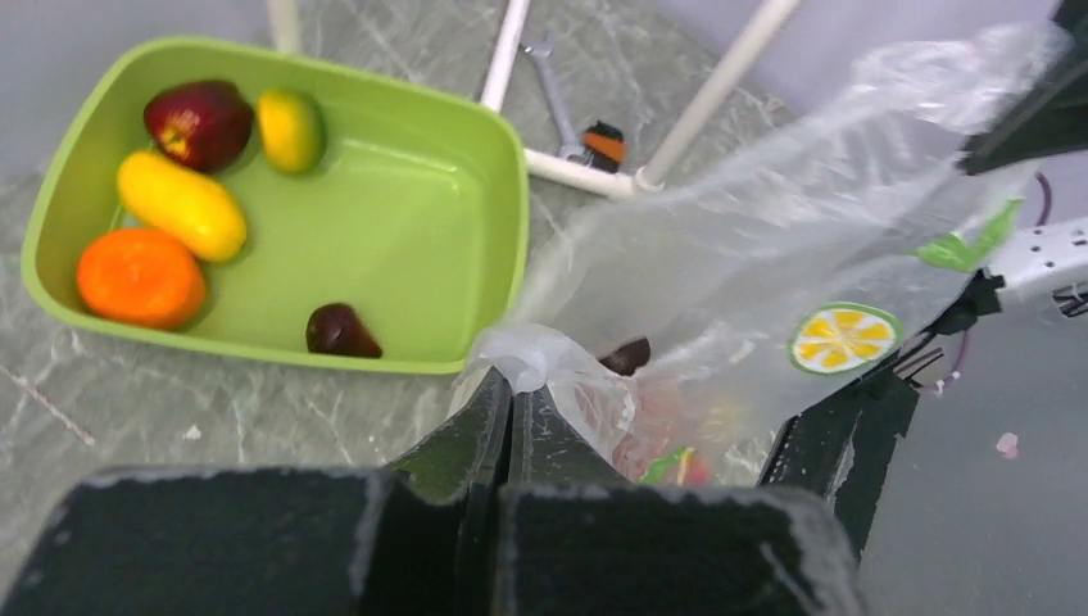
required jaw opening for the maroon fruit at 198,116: 82 mm
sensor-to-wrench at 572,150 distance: 642 mm
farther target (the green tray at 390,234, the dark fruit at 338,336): the green tray
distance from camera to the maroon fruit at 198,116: 465 mm
